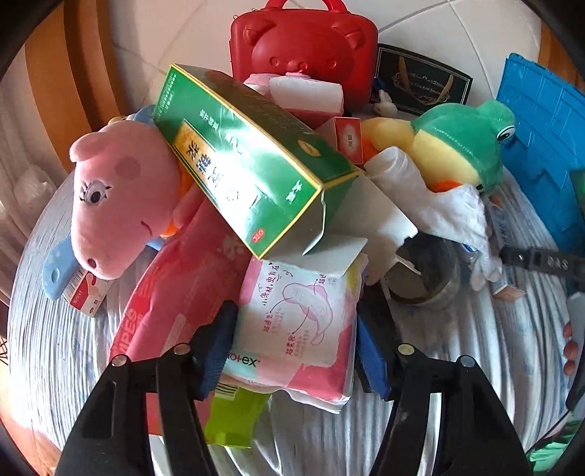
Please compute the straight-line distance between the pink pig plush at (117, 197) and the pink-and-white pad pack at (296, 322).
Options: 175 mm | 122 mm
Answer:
122 mm
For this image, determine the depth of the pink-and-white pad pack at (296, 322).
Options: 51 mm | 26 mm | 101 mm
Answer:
101 mm
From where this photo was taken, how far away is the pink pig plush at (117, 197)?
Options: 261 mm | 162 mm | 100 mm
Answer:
100 mm
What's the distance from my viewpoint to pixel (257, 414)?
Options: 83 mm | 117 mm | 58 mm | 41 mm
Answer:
117 mm
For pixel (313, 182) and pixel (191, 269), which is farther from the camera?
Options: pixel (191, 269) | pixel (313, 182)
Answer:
pixel (191, 269)
